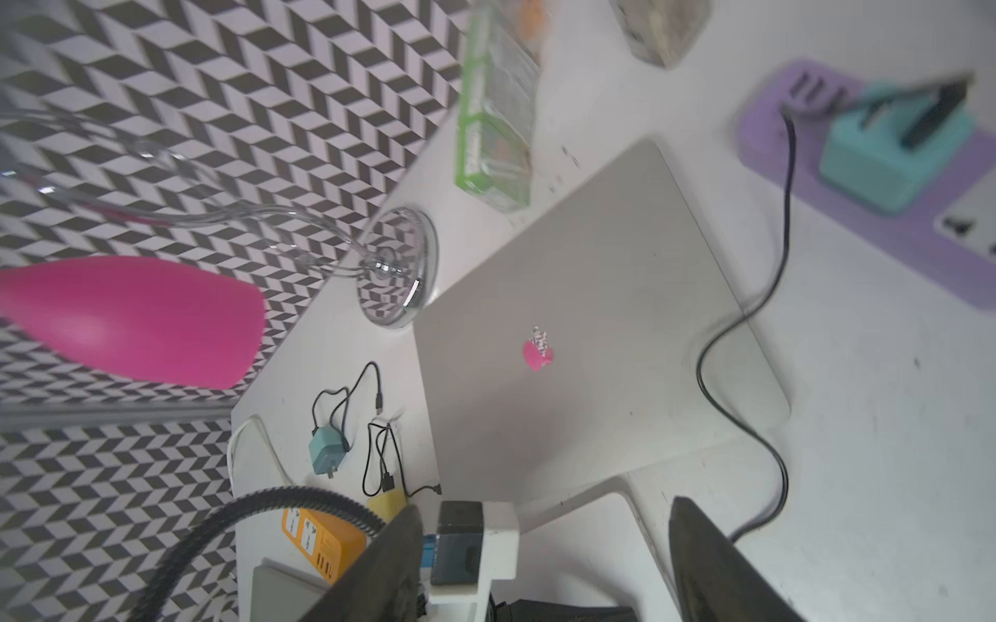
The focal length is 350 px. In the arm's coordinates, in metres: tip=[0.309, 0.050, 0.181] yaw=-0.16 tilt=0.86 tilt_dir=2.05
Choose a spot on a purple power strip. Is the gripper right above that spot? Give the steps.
Purple power strip: pixel (904, 234)
Where the gripper would land: (673, 448)
Offset right in the image: about 0.118 m
Offset up in the image: about 0.107 m
Image right, in the arm's axes = (cos(yaw), sin(yaw)) = (cos(-0.16), sin(-0.16)) = (0.987, -0.159)
Image up, in the arm's axes = (-sin(yaw), cos(yaw)) = (0.159, 0.987)
Move = offset right * image right + offset up * image up = 0.118 * (0.987, -0.159) + 0.107 * (0.159, 0.987) = (0.133, 0.087) m
Goal = tip + move = (0.309, 0.050) + (0.133, 0.087) = (0.442, 0.137) m
Distance to move = sqrt(0.133^2 + 0.087^2) = 0.159 m
Lined up (within 0.02 m)? 0.159 >= 0.02, so no
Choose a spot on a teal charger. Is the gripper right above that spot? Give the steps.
Teal charger: pixel (883, 171)
Where the gripper would land: (673, 448)
Offset right in the image: about 0.105 m
Offset up in the image: about 0.121 m
Image right, in the arm's axes = (cos(yaw), sin(yaw)) = (cos(-0.16), sin(-0.16)) = (0.987, -0.159)
Image up, in the arm's axes = (-sin(yaw), cos(yaw)) = (0.159, 0.987)
Move = offset right * image right + offset up * image up = 0.105 * (0.987, -0.159) + 0.121 * (0.159, 0.987) = (0.123, 0.103) m
Goal = tip + move = (0.309, 0.050) + (0.123, 0.103) = (0.432, 0.153) m
Distance to move = sqrt(0.123^2 + 0.103^2) = 0.160 m
Lined up (within 0.02 m)? 0.160 >= 0.02, so no
